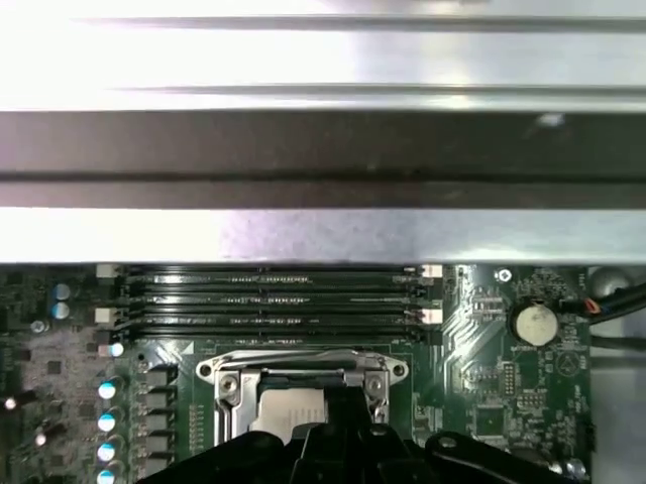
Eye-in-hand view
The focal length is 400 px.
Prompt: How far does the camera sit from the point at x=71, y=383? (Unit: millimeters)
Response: The point at x=71, y=383 sits about 194 millimeters away.

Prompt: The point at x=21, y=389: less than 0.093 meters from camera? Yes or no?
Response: No

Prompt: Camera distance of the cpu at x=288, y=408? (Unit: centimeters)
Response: 18.7 centimeters from the camera.

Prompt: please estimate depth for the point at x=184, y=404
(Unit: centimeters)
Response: Around 19.4 centimeters.

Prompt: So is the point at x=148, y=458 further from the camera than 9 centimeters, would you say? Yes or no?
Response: Yes

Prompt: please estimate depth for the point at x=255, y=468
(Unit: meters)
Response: About 0.100 meters from the camera.

